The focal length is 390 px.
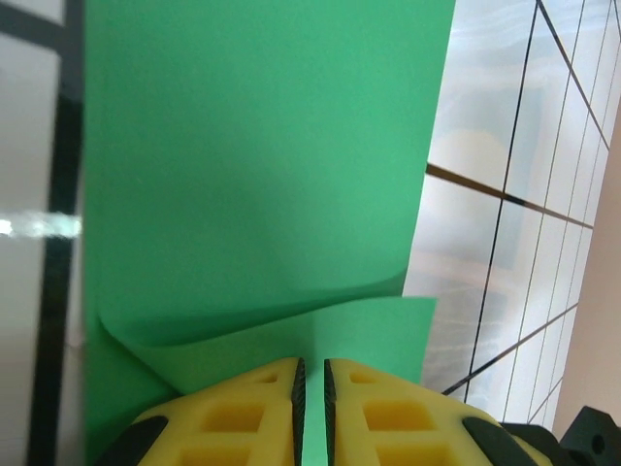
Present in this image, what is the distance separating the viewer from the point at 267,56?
78mm

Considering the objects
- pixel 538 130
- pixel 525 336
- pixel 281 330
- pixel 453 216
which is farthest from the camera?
pixel 525 336

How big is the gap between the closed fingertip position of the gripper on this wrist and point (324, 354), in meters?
0.009

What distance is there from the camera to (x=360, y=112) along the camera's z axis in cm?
10.2

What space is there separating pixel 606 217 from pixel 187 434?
0.628 m

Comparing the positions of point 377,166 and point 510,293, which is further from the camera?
point 510,293

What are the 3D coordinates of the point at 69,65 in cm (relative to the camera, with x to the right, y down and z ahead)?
(-3.4, -2.4, 5.4)

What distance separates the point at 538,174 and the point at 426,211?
15.4 centimetres

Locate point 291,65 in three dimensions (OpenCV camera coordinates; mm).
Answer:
(-4, -37, 83)

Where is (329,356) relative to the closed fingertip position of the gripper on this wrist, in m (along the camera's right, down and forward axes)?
(0.004, -0.001, 0.010)

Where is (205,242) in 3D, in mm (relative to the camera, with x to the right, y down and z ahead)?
(-20, 1, 75)

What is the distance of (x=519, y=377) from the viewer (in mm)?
308

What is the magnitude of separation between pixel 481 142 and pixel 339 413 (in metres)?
0.144

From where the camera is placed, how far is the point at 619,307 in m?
0.517

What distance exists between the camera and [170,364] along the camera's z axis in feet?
0.234

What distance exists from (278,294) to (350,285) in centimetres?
2.7

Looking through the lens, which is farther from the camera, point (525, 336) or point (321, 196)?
point (525, 336)

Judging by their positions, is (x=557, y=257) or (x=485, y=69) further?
(x=557, y=257)

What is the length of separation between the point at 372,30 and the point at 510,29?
0.366 feet

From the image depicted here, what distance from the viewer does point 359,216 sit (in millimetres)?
108

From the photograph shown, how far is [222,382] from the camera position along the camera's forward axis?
77mm

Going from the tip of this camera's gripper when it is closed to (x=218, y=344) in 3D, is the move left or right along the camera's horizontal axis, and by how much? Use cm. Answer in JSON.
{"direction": "left", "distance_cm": 2.0}

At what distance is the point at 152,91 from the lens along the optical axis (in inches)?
2.45

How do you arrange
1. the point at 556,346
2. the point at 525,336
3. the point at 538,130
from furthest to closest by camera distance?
the point at 556,346
the point at 525,336
the point at 538,130

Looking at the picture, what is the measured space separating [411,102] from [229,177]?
0.233 ft

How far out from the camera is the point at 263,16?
75mm

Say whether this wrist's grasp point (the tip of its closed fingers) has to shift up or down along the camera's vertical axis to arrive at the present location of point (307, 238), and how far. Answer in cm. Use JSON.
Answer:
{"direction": "up", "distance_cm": 3.3}
